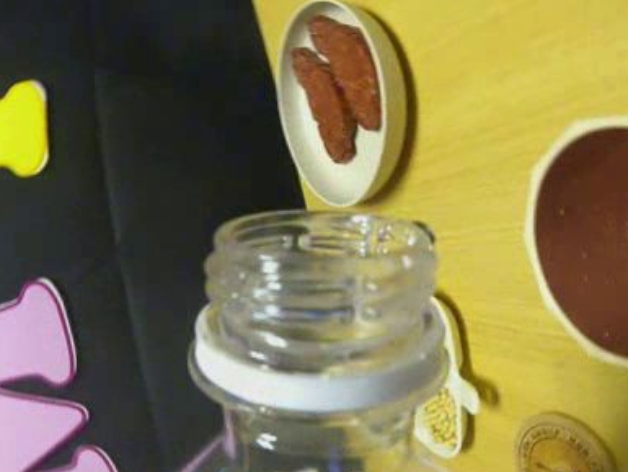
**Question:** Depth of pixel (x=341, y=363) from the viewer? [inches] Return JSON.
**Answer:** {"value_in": 2.9}

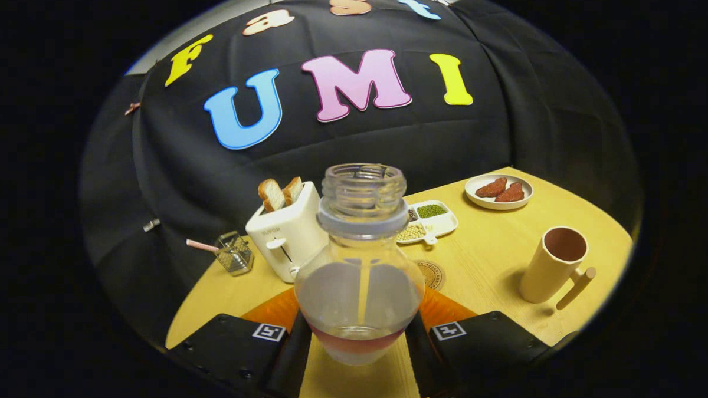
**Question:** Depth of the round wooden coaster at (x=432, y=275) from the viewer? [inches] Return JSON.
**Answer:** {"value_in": 10.7}

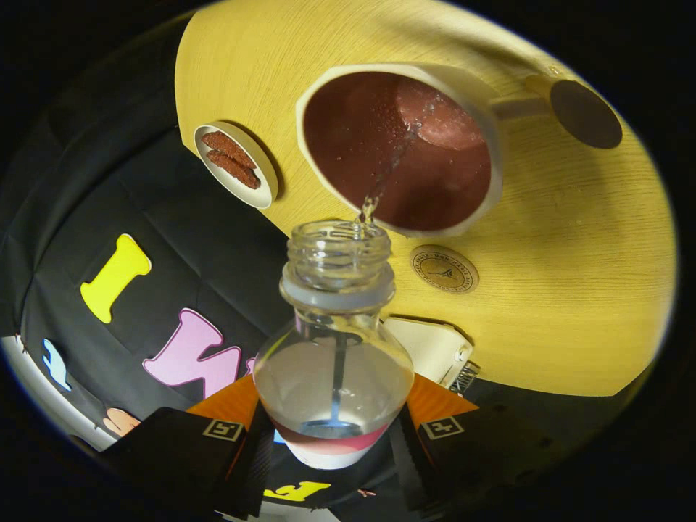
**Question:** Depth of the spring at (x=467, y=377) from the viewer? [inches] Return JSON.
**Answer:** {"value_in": 18.9}

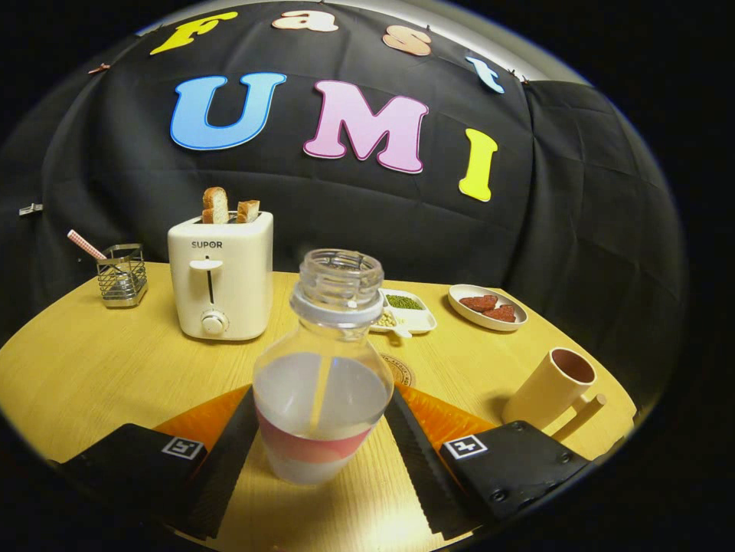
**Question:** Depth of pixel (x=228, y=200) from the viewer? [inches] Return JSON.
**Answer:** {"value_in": 20.3}

